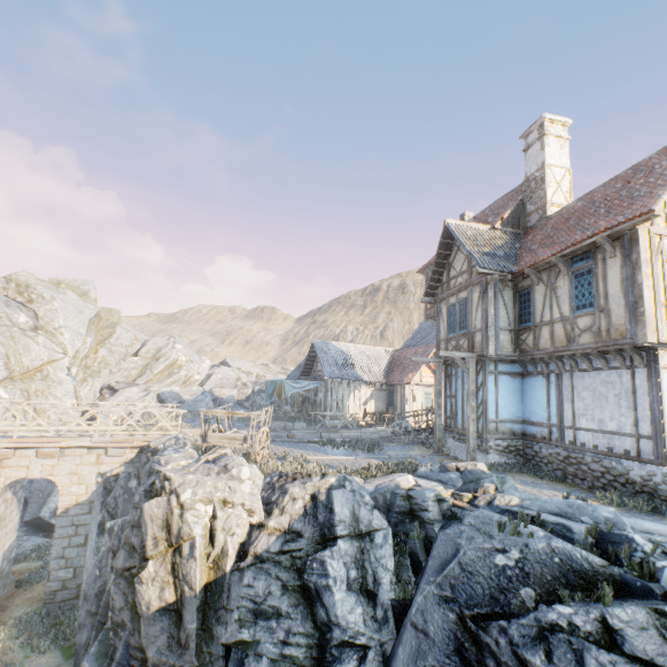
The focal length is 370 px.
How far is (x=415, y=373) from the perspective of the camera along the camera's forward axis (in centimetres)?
2641

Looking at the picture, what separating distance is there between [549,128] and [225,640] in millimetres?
20629

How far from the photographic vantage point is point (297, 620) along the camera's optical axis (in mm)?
6529

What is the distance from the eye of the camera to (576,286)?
1110cm

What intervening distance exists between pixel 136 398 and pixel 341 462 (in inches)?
980

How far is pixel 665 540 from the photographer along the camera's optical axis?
5567mm

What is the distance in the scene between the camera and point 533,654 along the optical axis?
4.89 metres

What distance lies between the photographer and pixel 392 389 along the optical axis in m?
28.4

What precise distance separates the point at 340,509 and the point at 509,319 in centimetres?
956

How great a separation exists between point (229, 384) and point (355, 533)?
33382 millimetres

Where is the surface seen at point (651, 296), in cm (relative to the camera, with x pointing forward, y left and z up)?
(923, -804, 92)

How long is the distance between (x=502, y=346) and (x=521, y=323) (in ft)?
3.61

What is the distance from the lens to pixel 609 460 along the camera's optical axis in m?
10.0

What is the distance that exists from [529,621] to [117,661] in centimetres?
886

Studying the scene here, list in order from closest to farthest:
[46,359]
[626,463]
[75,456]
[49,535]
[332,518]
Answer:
[332,518], [626,463], [75,456], [49,535], [46,359]

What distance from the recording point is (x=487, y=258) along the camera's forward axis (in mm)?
13738

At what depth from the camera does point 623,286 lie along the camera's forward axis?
9.59 m

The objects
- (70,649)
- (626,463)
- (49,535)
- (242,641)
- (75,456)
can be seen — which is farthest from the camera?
(49,535)

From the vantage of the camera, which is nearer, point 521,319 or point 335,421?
point 521,319

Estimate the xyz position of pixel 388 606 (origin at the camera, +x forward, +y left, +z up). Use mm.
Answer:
(6750, -1022, -5070)

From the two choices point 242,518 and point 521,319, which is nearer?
point 242,518

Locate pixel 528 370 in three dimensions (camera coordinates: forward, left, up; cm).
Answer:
(1362, -727, -139)

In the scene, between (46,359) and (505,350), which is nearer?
(505,350)
